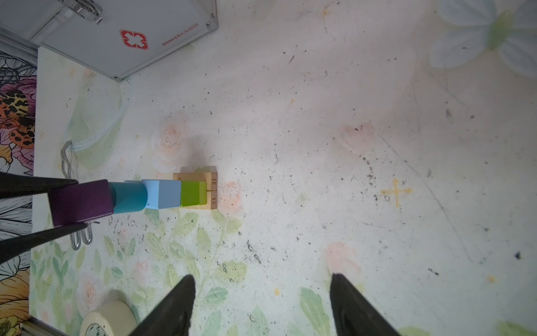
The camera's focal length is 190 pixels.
Prompt: Give the straight-line distance between the teal cylinder and the tool tip.
Response: about 16.7 centimetres

